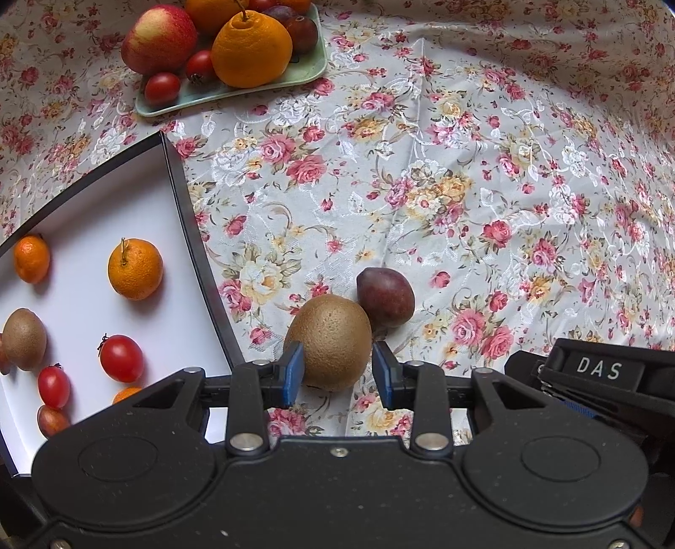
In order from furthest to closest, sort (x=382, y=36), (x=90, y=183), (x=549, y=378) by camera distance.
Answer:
(x=382, y=36) > (x=90, y=183) > (x=549, y=378)

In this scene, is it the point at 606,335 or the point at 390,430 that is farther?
the point at 606,335

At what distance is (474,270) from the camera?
0.222m

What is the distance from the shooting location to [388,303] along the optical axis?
18.7 centimetres

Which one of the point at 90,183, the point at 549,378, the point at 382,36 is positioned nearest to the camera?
the point at 549,378

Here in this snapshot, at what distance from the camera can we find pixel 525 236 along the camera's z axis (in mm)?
227

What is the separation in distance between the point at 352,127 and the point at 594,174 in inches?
10.52

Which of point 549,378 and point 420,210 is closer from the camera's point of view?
point 549,378

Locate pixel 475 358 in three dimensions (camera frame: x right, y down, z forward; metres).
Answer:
(0.099, 0.061, 0.212)

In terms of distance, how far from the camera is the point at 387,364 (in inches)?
4.50

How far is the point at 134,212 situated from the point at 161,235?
0.036 metres

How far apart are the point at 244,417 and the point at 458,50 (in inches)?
14.53

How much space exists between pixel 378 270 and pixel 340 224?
49 millimetres

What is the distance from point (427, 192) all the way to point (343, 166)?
0.067 meters

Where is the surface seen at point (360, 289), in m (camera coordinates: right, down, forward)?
(0.012, 0.009, 0.194)

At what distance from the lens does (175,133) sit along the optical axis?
8.93 inches

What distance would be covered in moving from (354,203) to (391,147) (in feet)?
0.193

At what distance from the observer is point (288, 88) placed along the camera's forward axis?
24.0cm

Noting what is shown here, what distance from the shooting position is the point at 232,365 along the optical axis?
163mm

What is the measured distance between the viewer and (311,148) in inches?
8.99

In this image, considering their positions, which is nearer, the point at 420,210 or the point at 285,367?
the point at 285,367

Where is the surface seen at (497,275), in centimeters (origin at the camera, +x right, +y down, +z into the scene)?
(12.1, 0.0, 22.3)

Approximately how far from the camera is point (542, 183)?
23.8 cm
